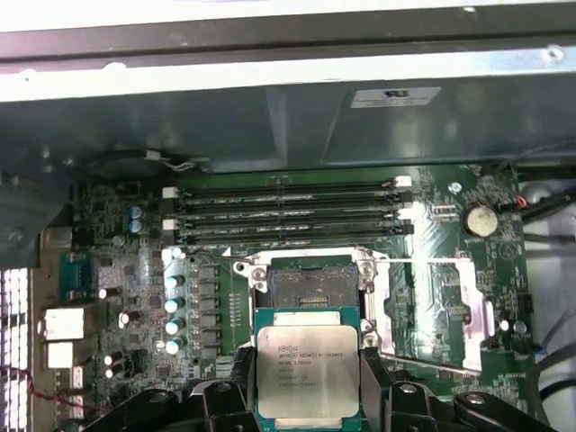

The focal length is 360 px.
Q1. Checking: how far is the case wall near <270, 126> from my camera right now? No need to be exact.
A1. about 16 centimetres

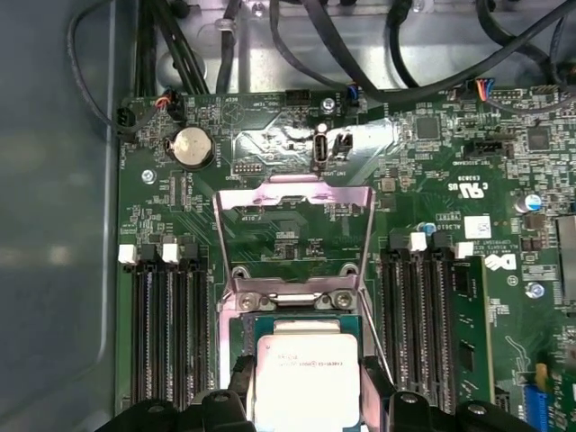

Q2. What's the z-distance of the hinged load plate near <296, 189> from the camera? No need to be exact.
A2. about 14 centimetres

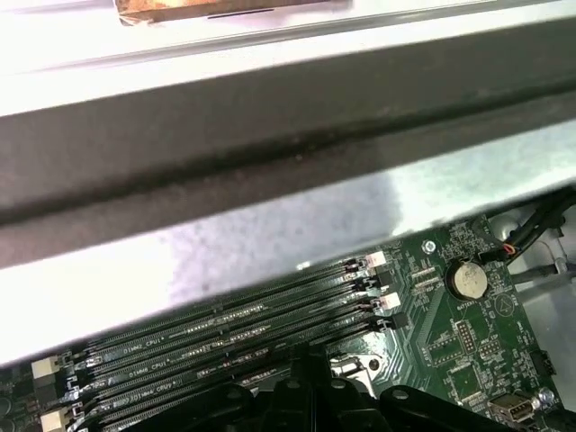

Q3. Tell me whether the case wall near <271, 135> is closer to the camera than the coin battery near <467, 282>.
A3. yes

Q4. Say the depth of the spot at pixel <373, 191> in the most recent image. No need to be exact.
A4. about 3 centimetres

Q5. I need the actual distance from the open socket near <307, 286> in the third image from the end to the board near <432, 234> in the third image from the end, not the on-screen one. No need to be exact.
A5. about 9 centimetres

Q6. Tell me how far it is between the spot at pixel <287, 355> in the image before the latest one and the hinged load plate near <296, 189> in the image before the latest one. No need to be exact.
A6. about 7 centimetres

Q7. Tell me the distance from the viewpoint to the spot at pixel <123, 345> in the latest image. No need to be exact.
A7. about 16 centimetres

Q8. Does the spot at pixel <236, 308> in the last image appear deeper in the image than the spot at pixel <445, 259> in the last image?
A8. no

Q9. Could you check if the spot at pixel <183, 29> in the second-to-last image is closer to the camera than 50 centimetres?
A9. yes

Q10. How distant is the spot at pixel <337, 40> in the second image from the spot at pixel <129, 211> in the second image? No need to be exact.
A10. about 13 centimetres

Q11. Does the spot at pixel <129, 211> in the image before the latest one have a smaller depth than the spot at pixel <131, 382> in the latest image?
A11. no

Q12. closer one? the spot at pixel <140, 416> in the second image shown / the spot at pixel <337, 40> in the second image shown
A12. the spot at pixel <140, 416> in the second image shown

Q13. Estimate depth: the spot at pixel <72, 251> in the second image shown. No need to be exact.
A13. about 15 centimetres

